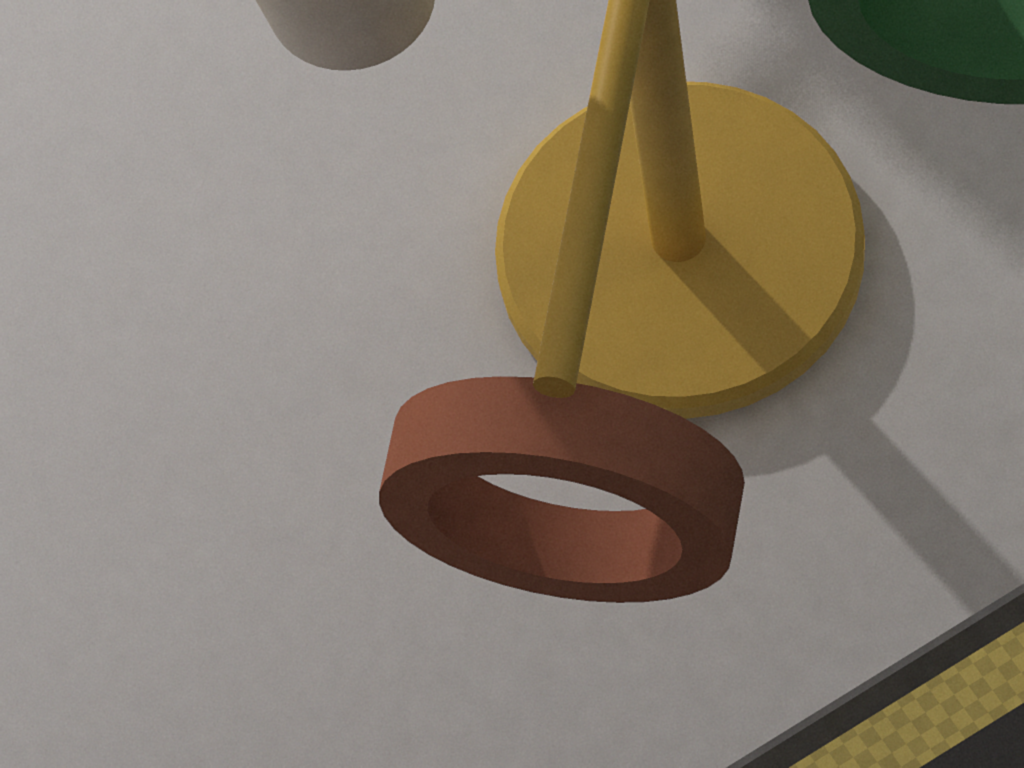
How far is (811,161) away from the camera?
1344 mm

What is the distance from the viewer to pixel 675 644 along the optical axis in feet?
4.22

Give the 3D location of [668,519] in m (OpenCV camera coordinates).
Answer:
(0.045, 0.039, 1.130)

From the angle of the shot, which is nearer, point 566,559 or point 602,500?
point 566,559

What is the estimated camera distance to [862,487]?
1.30 meters

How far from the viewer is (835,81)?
137.2 cm

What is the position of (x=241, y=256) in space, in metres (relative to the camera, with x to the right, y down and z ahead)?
(-0.094, -0.044, 1.367)

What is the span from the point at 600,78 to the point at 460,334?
0.710 ft

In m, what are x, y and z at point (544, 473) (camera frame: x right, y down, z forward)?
(0.009, 0.025, 1.117)

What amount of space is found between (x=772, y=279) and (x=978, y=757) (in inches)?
23.62

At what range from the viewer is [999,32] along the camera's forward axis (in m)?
1.12

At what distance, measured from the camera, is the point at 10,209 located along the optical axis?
4.542ft

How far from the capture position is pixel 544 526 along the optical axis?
1194 millimetres

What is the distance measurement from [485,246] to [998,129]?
0.596 feet

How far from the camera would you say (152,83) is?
140.1cm

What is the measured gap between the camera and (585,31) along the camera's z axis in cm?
139.2

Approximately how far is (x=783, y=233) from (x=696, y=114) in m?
0.06

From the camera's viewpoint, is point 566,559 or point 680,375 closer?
point 566,559

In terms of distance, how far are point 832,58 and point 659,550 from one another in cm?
26.9

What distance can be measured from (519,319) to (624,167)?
0.07 metres

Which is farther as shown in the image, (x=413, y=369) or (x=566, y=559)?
(x=413, y=369)
